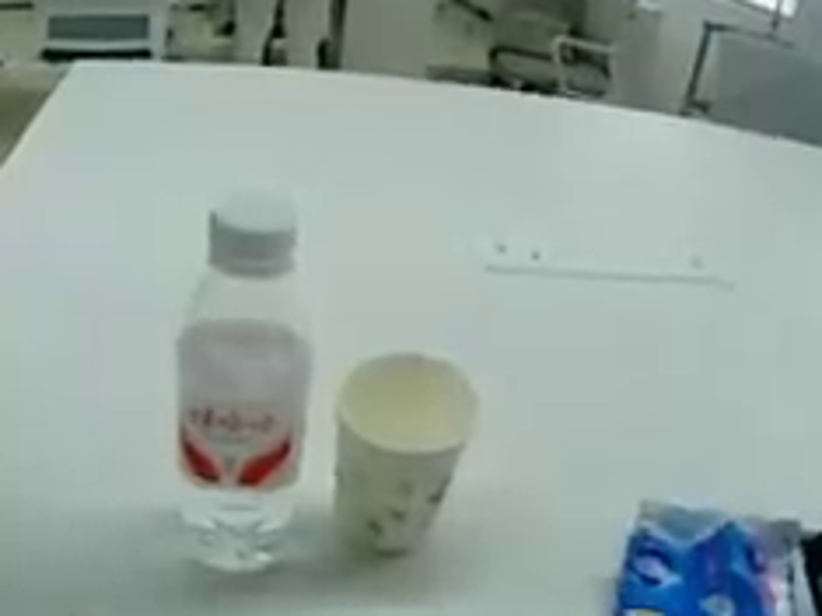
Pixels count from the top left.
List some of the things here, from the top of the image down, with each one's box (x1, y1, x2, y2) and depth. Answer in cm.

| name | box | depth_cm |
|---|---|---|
| clear plastic water bottle | [178, 192, 311, 570] | 27.2 |
| paper cup | [336, 354, 476, 553] | 32.9 |

